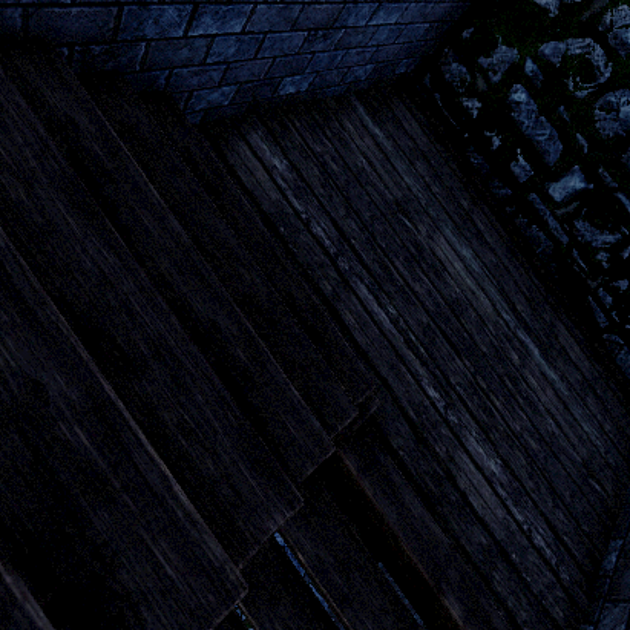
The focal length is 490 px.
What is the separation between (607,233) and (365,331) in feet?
8.30

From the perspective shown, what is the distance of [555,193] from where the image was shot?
169 inches

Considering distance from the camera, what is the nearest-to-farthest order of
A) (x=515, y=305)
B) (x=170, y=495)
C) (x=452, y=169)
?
(x=170, y=495) → (x=515, y=305) → (x=452, y=169)

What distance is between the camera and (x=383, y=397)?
3000mm

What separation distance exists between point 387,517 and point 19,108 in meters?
2.40

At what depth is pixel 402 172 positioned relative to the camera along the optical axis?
4082 mm

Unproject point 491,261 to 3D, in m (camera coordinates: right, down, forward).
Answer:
(1.54, -0.47, 4.23)

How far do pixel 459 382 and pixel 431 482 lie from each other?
2.55ft

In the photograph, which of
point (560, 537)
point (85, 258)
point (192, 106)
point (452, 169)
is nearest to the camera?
point (85, 258)

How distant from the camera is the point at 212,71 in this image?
9.04 ft

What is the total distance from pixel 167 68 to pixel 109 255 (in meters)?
1.50

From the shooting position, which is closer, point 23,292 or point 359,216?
point 23,292

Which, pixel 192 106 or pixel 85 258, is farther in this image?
pixel 192 106

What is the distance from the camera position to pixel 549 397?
387cm

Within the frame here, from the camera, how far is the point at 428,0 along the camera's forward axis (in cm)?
359

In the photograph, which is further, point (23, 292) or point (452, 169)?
point (452, 169)

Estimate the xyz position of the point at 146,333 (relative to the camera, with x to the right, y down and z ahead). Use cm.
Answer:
(-48, 5, 142)

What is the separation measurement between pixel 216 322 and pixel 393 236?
7.17 feet

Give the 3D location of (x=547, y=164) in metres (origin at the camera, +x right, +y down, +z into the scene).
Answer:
(2.03, -1.31, 4.22)

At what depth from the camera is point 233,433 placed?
1434 millimetres

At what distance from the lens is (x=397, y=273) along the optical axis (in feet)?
11.6

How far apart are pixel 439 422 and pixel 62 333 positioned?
99.7 inches

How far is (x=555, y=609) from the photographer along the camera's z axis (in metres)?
3.01
